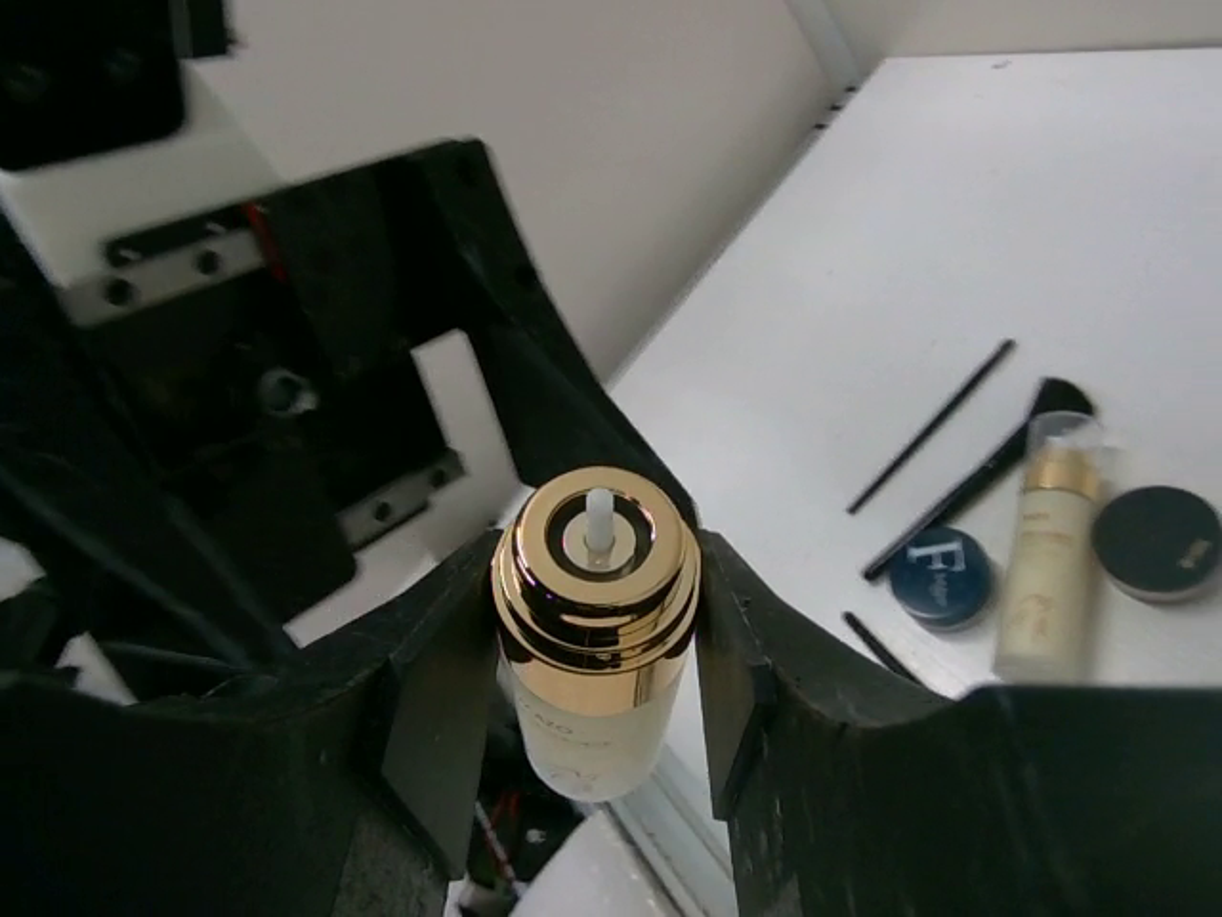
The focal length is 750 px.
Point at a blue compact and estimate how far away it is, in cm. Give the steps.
Pixel: (940, 572)
Edges: (909, 544), (979, 614)
Apparent size = sqrt((979 - 909)^2 + (614 - 544)^2) = 99 px
Physical size ≈ 6.1 cm
Depth = focal length * physical size / apparent size = 750 * 6.1 / 99 = 46.2 cm
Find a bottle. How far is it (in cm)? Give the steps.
Pixel: (596, 564)
Edges: (501, 635), (690, 635)
Apparent size = 690 - 501 = 189 px
Physical size ≈ 3.1 cm
Depth = focal length * physical size / apparent size = 750 * 3.1 / 189 = 12.3 cm
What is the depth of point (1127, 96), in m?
0.619
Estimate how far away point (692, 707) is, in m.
0.563
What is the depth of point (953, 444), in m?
0.544
